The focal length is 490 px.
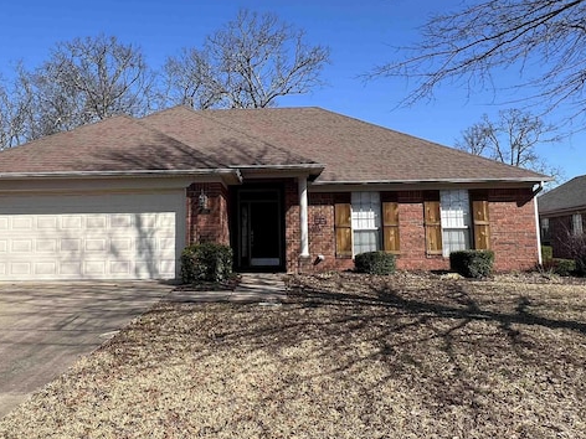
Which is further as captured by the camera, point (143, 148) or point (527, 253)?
point (527, 253)

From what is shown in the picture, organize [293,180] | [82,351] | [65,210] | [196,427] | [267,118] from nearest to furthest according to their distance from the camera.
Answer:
[196,427] → [82,351] → [65,210] → [293,180] → [267,118]

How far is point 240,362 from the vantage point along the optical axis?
17.4ft

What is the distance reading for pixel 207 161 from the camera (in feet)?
37.7

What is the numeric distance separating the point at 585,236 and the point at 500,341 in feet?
34.4

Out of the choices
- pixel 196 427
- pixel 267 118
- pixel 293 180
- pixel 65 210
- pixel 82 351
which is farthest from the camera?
pixel 267 118

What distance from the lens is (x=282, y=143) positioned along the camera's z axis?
15.9m

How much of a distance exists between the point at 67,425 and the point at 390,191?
1194 cm

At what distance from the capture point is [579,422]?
4.13 metres

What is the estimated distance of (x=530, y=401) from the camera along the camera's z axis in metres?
4.50

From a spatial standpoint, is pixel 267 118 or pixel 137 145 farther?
pixel 267 118

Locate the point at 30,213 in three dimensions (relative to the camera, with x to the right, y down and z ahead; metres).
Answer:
(-6.31, -0.13, 11.31)

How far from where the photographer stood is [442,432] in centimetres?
390

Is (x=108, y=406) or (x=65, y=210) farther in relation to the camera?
(x=65, y=210)

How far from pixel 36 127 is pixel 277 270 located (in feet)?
82.8

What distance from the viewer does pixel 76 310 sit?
311 inches

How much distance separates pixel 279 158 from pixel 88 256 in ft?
17.4

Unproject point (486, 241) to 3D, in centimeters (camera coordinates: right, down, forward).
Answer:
(559, 61, 1462)

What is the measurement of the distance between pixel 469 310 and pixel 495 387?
10.6 ft

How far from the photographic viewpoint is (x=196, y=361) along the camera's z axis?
5325mm

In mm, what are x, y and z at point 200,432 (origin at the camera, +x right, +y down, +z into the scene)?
(-708, 1616, 3751)

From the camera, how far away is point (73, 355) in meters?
5.54

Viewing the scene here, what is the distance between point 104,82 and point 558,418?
3155 centimetres
